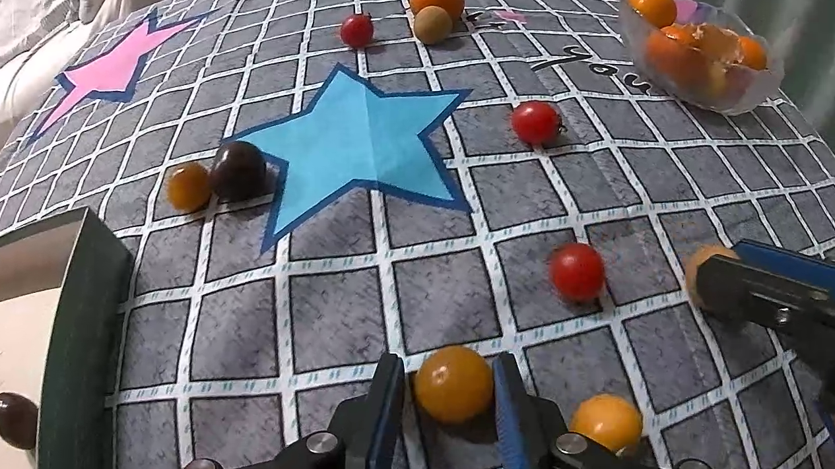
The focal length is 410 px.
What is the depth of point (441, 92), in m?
0.21
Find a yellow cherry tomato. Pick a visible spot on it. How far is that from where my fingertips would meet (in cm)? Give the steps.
Where the fingertips would meet: at (446, 368), depth ≈ 13.1 cm
Yellow cherry tomato: at (453, 383), depth ≈ 10.9 cm
Ahead = object depth − fingertip depth = 10.9 − 13.1 = -2.2 cm
Right of the fingertips ≈ 0.2 cm
Down from the fingertips ≈ -0.1 cm
Distance = √(ahead² + right² + down²) = √((-2.2)² + 0.2² + (-0.1)²) = 2.2 cm
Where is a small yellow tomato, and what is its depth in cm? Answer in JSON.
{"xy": [189, 185], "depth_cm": 15.3}
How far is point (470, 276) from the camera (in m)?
0.15
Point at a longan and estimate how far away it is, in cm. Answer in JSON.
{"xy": [434, 24], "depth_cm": 22.9}
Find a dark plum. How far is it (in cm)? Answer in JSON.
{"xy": [239, 170], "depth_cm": 15.7}
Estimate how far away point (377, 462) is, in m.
0.08
